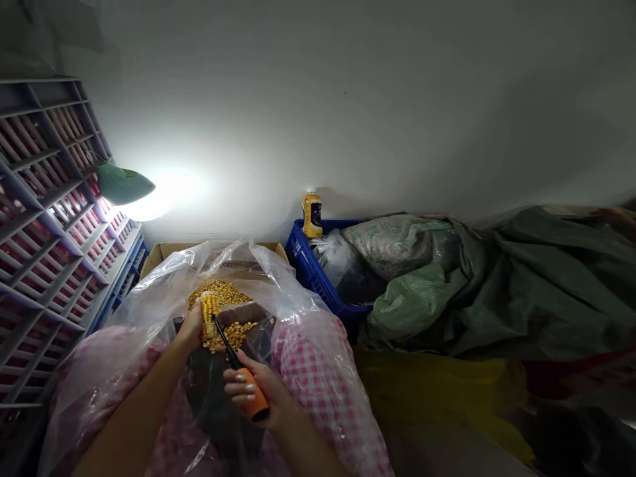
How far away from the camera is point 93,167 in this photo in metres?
0.291

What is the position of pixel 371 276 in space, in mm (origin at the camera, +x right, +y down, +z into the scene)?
(169, 166, 758)

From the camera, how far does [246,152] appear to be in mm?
634

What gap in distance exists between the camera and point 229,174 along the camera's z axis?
635mm

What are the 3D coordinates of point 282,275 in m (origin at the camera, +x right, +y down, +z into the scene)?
(-0.080, 0.109, 0.457)

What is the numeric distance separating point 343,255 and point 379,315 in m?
0.244

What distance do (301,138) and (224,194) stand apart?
34.9cm

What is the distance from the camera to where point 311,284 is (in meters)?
0.661

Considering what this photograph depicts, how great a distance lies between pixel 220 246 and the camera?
2.008ft

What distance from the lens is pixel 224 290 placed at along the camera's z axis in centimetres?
73.2

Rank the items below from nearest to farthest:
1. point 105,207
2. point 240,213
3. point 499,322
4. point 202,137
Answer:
point 105,207, point 499,322, point 202,137, point 240,213

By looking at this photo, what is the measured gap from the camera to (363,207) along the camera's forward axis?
887 mm

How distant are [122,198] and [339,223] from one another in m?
0.709

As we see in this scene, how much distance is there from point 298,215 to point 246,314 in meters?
0.484

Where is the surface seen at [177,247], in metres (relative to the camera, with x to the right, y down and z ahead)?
(-0.502, 0.043, 0.656)

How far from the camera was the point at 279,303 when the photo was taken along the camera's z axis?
1.347ft

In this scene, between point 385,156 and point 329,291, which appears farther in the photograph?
point 385,156

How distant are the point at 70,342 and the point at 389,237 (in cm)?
75.5

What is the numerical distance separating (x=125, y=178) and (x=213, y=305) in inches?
14.86

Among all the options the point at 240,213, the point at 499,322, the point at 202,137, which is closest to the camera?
the point at 499,322

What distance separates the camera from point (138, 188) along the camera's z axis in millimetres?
334

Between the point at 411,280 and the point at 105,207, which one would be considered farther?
the point at 411,280

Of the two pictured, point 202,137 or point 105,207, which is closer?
point 105,207
